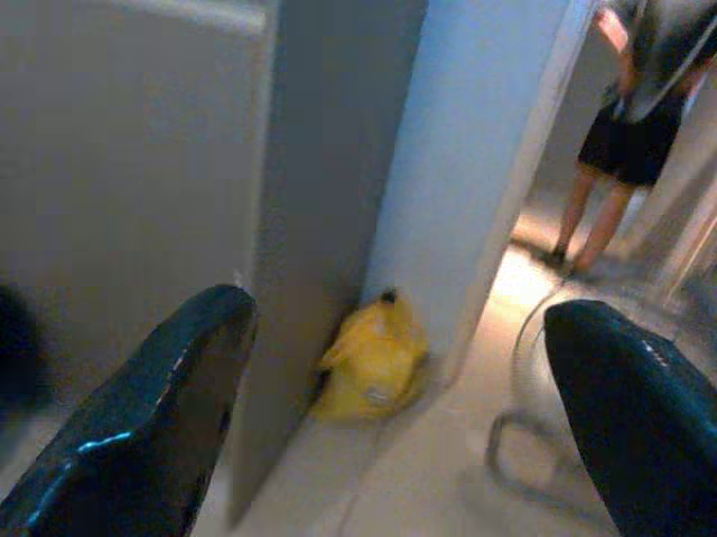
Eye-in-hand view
Let me know the depth of the spot at (x=208, y=118). Answer in a sentence. -> I'd estimate 54 centimeters.
Let me know the depth of the spot at (x=176, y=110). Answer in a sentence. -> I'd estimate 55 centimeters.
Let me know the depth of the spot at (x=269, y=206). Answer in a sentence. -> I'd estimate 57 centimeters.
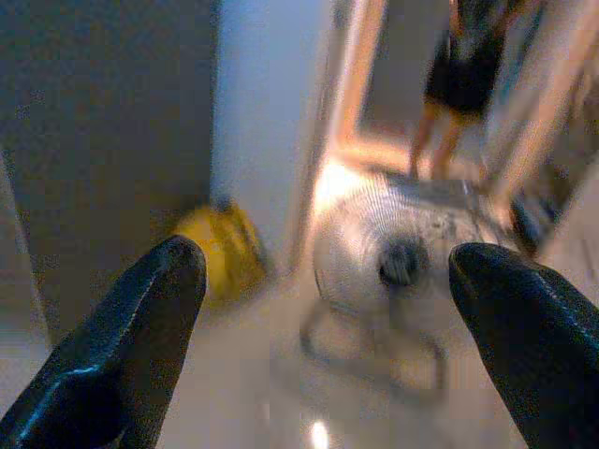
Let me know the depth of the spot at (x=151, y=291). Answer in a sentence. -> I'd estimate 7 centimeters.
Let me know the depth of the spot at (x=462, y=262). Answer in a sentence. -> I'd estimate 10 centimeters.
Let me know the depth of the spot at (x=360, y=393). Answer in a sentence. -> I'd estimate 92 centimeters.
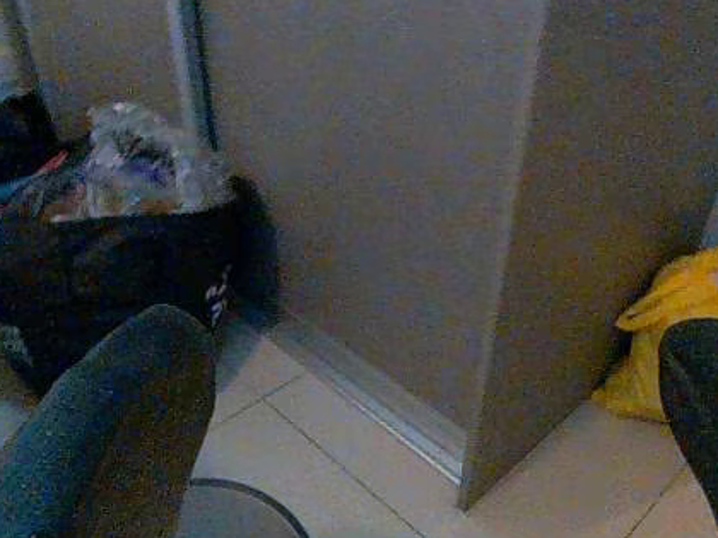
Let me know the depth of the spot at (x=518, y=81). Answer in a sentence. -> I'd estimate 67 centimeters.
Let me know the depth of the spot at (x=570, y=458). Answer in a sentence. -> I'd estimate 99 centimeters.
Let me know the depth of the spot at (x=706, y=364). Answer in a sentence. -> I'd estimate 9 centimeters.
